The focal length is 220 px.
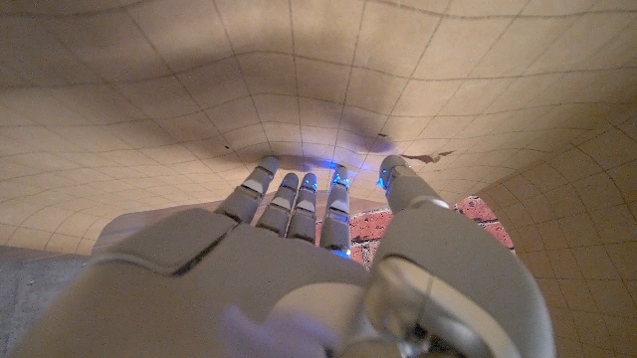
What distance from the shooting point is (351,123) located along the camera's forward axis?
11.7cm

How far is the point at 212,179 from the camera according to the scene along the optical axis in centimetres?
16.5
